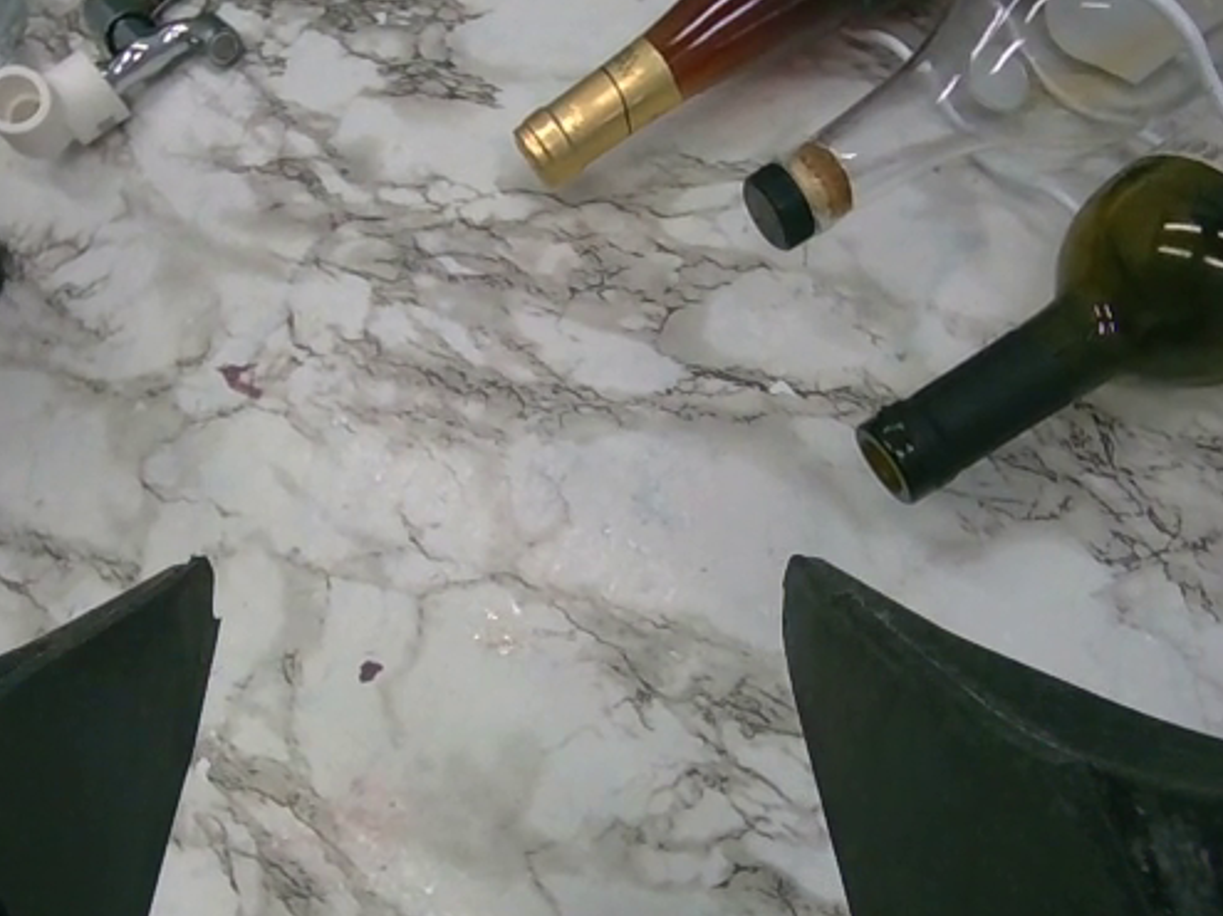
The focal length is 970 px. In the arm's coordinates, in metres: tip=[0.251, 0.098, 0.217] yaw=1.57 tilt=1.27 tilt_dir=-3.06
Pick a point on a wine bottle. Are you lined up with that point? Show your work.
Wine bottle: pixel (1187, 263)
Where the gripper would land, going straight down: (666, 733)
Error right in the picture ≈ 0.165 m
Error up in the picture ≈ 0.116 m
Picture right, in the arm's axes = (cos(yaw), sin(yaw)) = (cos(1.57), sin(1.57)) = (0.001, 1.000)
Picture up, in the arm's axes = (-sin(yaw), cos(yaw)) = (-1.000, 0.001)
Move = error right × picture right + error up × picture up = 0.165 × (0.001, 1.000) + 0.116 × (-1.000, 0.001) = (-0.116, 0.165) m
Target = tip + move = (0.251, 0.098) + (-0.116, 0.165) = (0.135, 0.263) m
Distance to move = √((-0.116)² + 0.165²) = 0.202 m
Lined up (within 0.02 m)? 0.202 ≥ 0.02, so no
